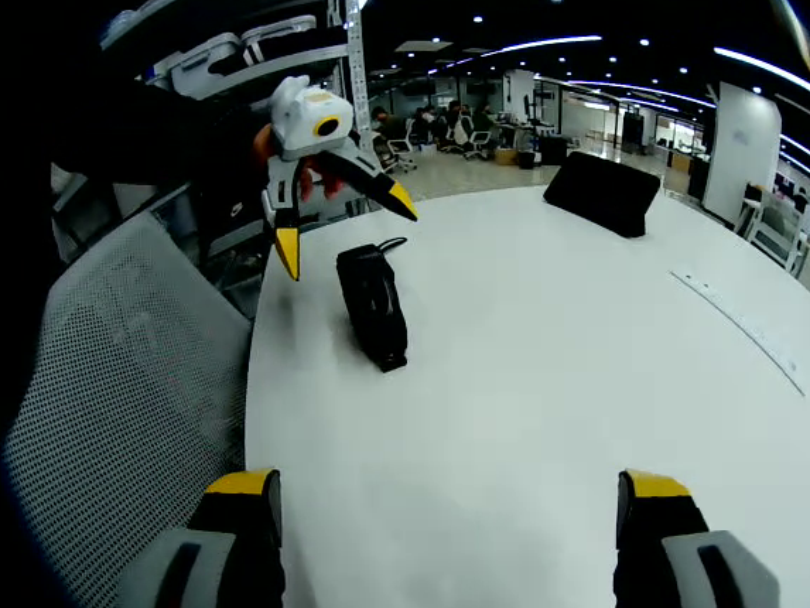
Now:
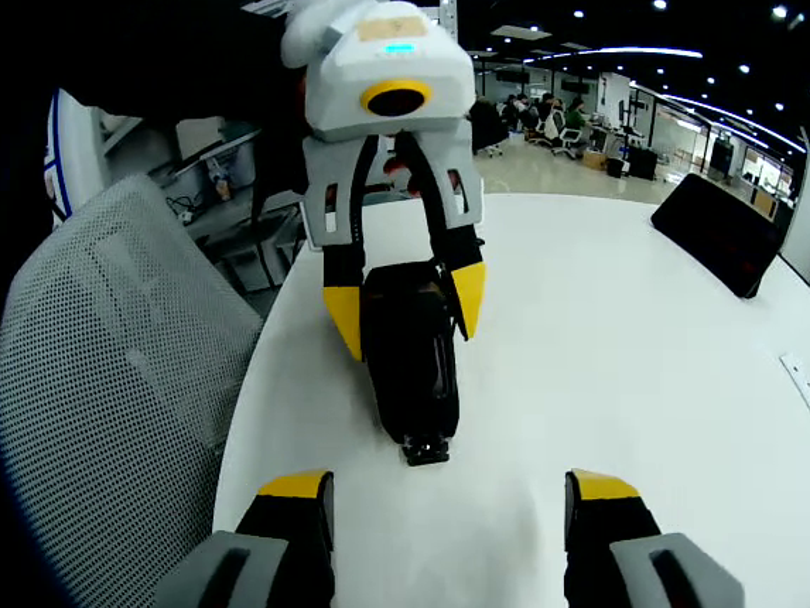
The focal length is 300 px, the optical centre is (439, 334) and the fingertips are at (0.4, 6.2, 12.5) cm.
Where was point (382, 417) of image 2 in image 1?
[357, 339]
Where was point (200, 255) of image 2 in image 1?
[197, 273]
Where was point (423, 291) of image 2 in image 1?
[369, 256]
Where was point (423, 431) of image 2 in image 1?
[387, 350]
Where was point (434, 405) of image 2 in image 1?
[389, 325]
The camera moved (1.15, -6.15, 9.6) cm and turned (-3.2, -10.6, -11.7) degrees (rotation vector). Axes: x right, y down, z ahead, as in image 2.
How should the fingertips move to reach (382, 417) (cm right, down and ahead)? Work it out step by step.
Match in image 1: (357, 339)
Lens distortion: small
Without the rotation = (357, 339) rotated by (3.2, 10.6, 11.7) degrees = (416, 312)
Shift in y = 312 - 417 = -105 px
Pixels from centre = 312 - 334 = -22 px
Depth = (focal length · move down - pixels from centre · move ahead) / shift = (300 · (-6.15) - (-22) · 9.6) / (-105) = (-1845 - (-211.2)) / (-105) = -1633.8 / (-105) = 15.6 cm
Right of the camera ≈ -3.1 cm
Down from the camera ≈ 4.5 cm
Offset = (right, down, depth) - fingertips = (-3.1, 4.5, 15.6) - (0.4, 6.2, 12.5) = (-3.5, -1.7, 3.1) cm
Would closing now pinch that exact spot? no
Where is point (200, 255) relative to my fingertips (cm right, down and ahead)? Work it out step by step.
Match in image 1: (197, 273)
Lens distortion: significant, but it mostly cancels in the depth
Without the rotation = (197, 273) rotated by (3.2, 10.6, 11.7) degrees = (291, 225)
Shift in x = 291 - 200 = 91 px
Pixels from centre = 291 - 439 = -148 px
Depth = (focal length · move right - pixels from centre · move ahead) / shift = (300 · 1.15 - (-148) · 9.6) / 91 = (345 - (-1420.8)) / 91 = 1765.8 / 91 = 19.4 cm
Right of the camera ≈ -21.0 cm
Down from the camera ≈ -6.9 cm
Offset = (right, down, depth) - fingertips = (-21.0, -6.9, 19.4) - (0.4, 6.2, 12.5) = (-21.4, -13.1, 6.9) cm
Would closing now pinch that exact spot? no
